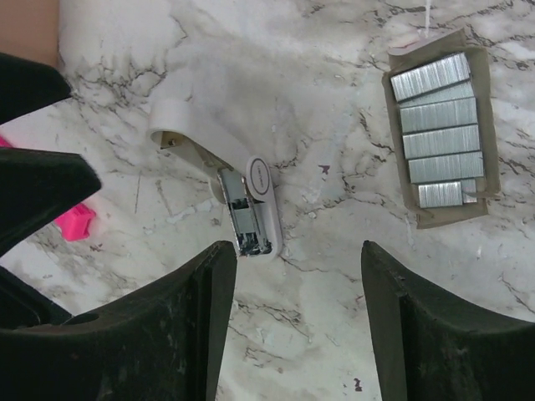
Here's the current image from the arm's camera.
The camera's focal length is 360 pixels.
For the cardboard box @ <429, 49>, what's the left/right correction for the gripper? 0.063 meters to the right to line up with the cardboard box @ <429, 49>.
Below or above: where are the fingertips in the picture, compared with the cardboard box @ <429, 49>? In the picture, the fingertips are below the cardboard box @ <429, 49>.
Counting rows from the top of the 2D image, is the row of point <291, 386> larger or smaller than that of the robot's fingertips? The row number is larger for point <291, 386>.
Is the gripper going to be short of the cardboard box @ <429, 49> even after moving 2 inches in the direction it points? Yep.
